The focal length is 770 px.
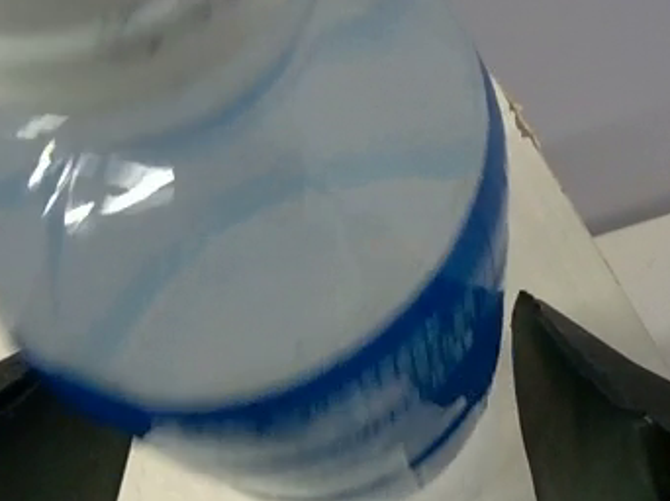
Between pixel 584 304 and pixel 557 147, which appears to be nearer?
pixel 584 304

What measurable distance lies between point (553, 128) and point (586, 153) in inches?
1.79

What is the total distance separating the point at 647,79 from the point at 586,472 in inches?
18.58

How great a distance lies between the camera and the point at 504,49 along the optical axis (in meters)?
0.462

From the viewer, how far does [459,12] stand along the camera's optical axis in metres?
0.433

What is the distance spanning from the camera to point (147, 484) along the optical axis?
0.233 metres

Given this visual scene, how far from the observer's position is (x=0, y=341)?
27.4 cm

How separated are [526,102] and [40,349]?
0.443 meters

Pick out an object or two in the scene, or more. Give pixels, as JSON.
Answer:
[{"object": "water bottle", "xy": [281, 243]}]

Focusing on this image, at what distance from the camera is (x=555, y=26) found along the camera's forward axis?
1.494 feet

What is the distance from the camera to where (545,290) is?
23.4cm

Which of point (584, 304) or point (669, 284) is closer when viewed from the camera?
point (584, 304)

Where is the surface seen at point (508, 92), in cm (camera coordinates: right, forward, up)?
(11.3, 49.4, 10.3)

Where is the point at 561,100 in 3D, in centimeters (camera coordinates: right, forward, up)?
(15.1, 50.8, 10.0)

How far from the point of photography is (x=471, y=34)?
44.8 cm

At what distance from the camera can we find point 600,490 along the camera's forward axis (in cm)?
9.2

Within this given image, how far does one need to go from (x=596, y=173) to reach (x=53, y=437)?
0.534 meters
